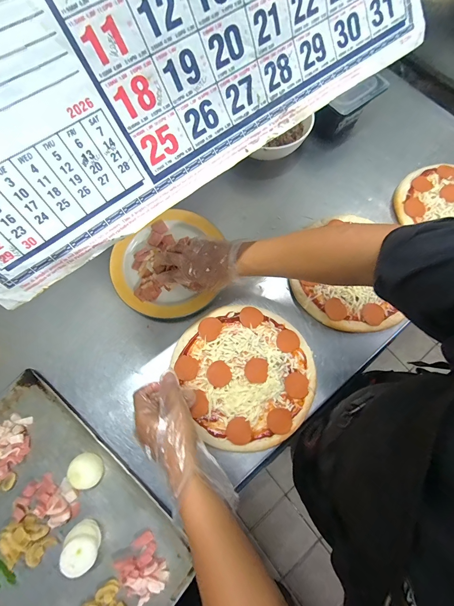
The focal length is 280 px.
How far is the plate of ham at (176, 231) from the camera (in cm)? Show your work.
Opposite edges: (116, 292), (218, 292)
Actual size ≈ 21.4 cm
Size in the image = 218 - 116 = 102 px
Depth = focal length * actual size / size in the image = 280 * 21.4 / 102 = 58.7 cm
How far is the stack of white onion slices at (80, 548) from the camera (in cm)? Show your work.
Opposite edges: (88, 518), (72, 579)
Actual size ≈ 9.6 cm
Size in the image = sqrt((88 - 72)^2 + (579 - 518)^2) = 63 px
Depth = focal length * actual size / size in the image = 280 * 9.6 / 63 = 42.7 cm
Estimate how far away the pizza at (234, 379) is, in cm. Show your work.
Opposite edges: (169, 367), (315, 367)
Actual size ≈ 27.2 cm
Size in the image = 315 - 169 = 146 px
Depth = focal length * actual size / size in the image = 280 * 27.2 / 146 = 52.2 cm
